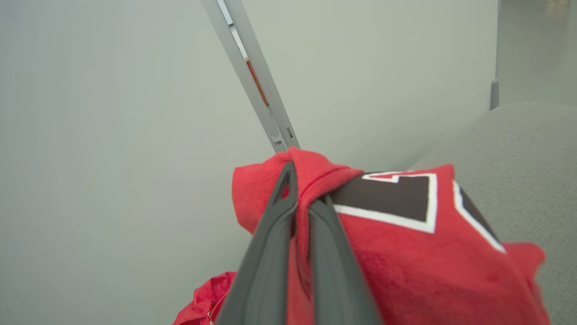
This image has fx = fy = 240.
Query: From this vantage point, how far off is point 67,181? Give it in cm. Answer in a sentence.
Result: Relative to the camera, point 67,181 sits at a depth of 51.7 cm.
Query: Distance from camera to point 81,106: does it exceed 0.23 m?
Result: Yes
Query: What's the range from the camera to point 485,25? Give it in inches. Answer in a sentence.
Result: Seen from the camera, point 485,25 lies at a depth of 30.1 in.
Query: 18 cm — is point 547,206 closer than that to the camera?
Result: No
